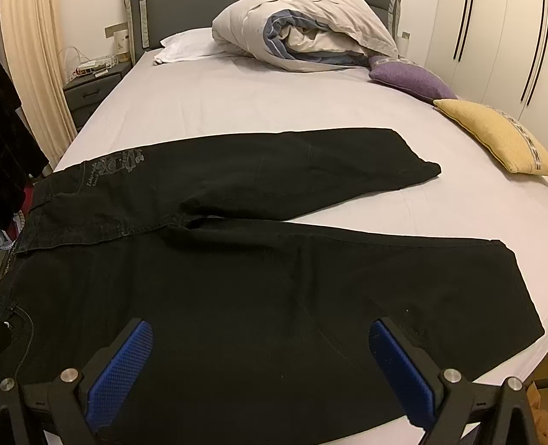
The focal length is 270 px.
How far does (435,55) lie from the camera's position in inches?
79.14

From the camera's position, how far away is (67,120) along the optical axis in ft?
4.71

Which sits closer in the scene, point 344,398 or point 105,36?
point 344,398

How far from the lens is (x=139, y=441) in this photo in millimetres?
131

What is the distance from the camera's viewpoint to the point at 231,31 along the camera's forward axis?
0.96 m

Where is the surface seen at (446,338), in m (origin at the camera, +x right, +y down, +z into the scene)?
(0.180, 0.114, 0.212)

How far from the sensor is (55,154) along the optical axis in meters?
1.42

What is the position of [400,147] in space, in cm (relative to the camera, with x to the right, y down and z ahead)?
(25.3, -15.3, 47.8)

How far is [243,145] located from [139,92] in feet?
1.90

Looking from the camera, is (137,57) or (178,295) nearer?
(178,295)

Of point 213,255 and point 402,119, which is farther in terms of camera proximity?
point 402,119

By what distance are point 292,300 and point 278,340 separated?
0.138ft

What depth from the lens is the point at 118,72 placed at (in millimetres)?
1373

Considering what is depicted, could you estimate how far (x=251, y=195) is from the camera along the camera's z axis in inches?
13.19

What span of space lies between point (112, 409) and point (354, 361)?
7.59 inches

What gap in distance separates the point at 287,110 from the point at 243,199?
1.150 ft

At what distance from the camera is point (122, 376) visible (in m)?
0.08

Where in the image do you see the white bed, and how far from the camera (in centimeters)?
(260, 99), 63.1 centimeters
